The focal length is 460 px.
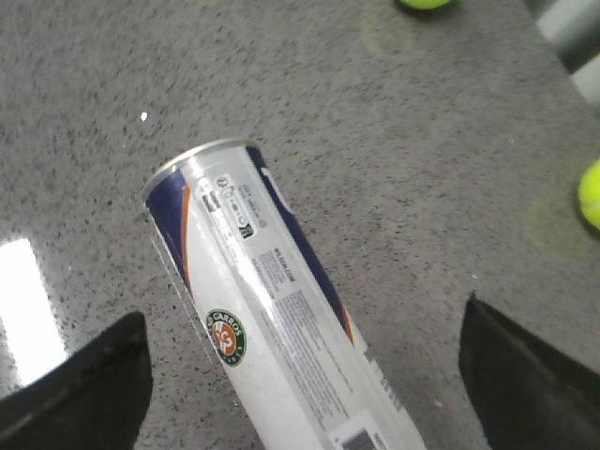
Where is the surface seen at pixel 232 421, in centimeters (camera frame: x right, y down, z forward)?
(-3.7, 12.0, 26.9)

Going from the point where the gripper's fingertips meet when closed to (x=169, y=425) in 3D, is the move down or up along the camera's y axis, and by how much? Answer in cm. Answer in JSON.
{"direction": "down", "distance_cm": 8.6}

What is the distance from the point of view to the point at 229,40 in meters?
0.366

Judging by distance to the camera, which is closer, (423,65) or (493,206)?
(493,206)

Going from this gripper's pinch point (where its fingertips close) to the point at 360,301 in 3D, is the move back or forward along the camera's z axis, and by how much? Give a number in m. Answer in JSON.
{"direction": "forward", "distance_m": 0.198}

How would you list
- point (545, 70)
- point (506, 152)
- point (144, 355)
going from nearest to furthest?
point (144, 355) → point (506, 152) → point (545, 70)

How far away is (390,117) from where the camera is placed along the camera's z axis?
1.238 feet

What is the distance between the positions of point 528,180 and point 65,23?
37.9 centimetres

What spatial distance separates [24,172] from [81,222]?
1.86 inches

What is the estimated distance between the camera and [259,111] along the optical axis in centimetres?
35.0

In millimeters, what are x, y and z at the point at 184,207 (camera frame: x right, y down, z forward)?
(-44, -3, 181)

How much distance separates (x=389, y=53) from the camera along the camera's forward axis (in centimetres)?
40.2

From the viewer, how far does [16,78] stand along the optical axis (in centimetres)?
31.0

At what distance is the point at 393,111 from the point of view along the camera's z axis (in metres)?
0.380

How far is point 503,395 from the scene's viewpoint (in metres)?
0.094

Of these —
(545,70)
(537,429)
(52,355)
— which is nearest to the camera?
(537,429)

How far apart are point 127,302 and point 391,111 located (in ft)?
0.811

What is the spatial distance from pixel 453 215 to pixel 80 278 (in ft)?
0.871

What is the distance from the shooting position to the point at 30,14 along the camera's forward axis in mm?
329

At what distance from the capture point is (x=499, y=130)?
0.401 meters

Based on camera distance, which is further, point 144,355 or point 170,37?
point 170,37

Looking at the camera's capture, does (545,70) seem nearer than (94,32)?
No

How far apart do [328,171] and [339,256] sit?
0.066m

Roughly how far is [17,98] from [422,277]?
0.984 feet

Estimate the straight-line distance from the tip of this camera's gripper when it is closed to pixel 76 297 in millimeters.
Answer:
207

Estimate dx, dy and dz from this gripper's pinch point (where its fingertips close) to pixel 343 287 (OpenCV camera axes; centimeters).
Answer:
(2.9, 1.8, 19.8)

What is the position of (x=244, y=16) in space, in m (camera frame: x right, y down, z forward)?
(-0.043, -0.160, 0.377)
